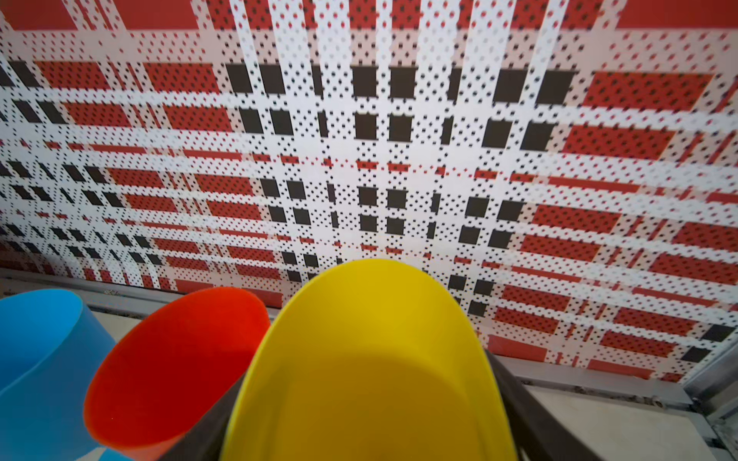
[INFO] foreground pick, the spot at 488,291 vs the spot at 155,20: The spot at 155,20.
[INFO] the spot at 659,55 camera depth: 0.161 meters.
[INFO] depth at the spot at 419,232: 0.272 meters.
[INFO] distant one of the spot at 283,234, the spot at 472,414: The spot at 283,234.
